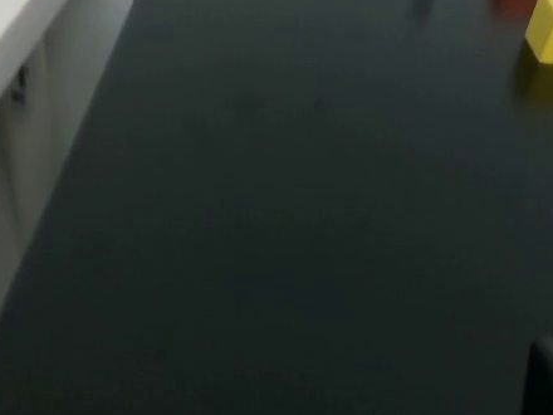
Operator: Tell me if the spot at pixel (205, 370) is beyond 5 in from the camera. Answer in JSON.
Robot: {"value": true}
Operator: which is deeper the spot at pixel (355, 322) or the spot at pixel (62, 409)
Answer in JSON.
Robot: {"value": "spot at pixel (355, 322)"}
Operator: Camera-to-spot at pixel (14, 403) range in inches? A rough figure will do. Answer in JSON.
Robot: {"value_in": 11}
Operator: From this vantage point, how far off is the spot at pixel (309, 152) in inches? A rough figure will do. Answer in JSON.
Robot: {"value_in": 16}
